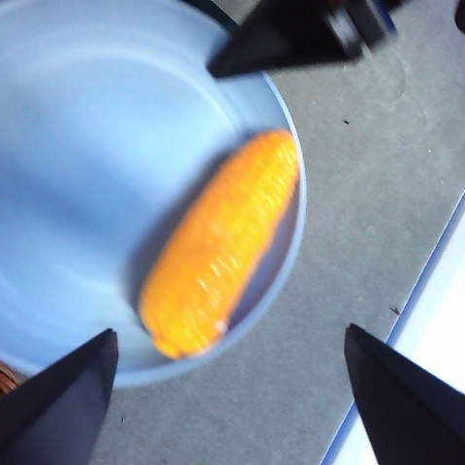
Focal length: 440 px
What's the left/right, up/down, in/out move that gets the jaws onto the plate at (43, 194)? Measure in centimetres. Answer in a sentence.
Expressed in the hand's own frame, the displacement to the plate is 11 centimeters left, 1 centimeter up and 13 centimeters forward.

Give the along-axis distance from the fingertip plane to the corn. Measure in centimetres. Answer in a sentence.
The axial distance from the jaws to the corn is 12 centimeters.

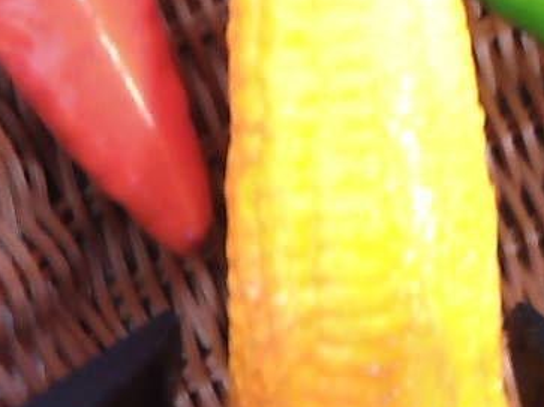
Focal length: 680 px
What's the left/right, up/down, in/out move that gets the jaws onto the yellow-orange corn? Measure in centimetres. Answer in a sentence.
Expressed in the hand's own frame, the displacement to the yellow-orange corn is 0 centimeters right, 2 centimeters up and 1 centimeter back.

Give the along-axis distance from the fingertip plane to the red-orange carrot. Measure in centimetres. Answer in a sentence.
The axial distance from the jaws to the red-orange carrot is 2 centimeters.

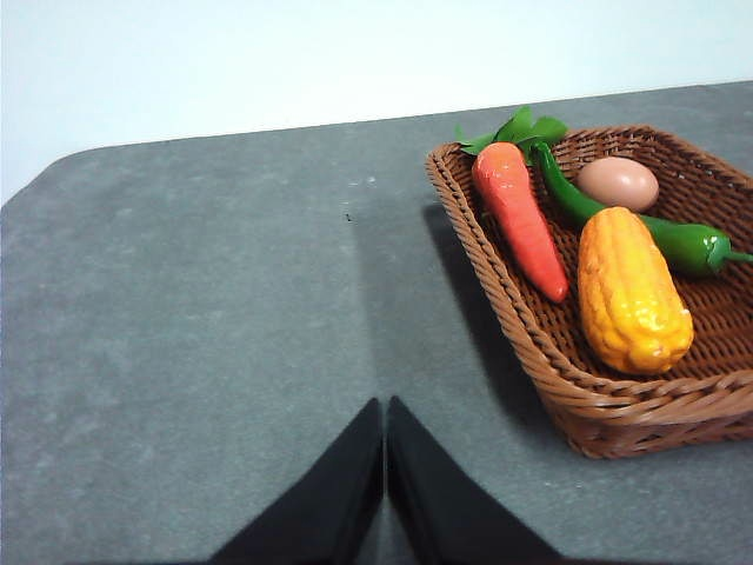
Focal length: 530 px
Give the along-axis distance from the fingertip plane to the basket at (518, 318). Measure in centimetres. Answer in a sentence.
The axial distance from the jaws to the basket at (518, 318) is 11 centimeters.

